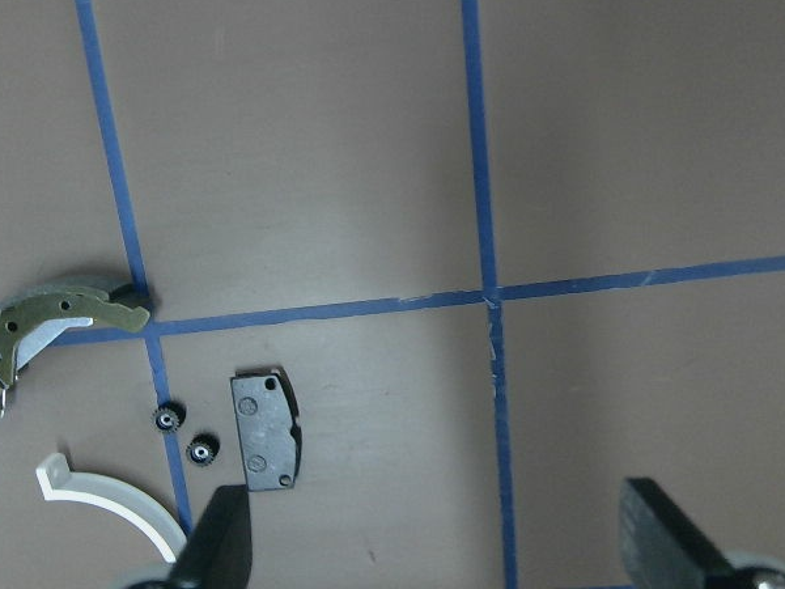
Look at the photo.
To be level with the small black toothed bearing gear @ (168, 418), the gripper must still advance 266 millimetres.
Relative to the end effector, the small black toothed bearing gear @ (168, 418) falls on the left.
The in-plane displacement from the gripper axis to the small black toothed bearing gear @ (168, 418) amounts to 168 millimetres to the left and 74 millimetres down.
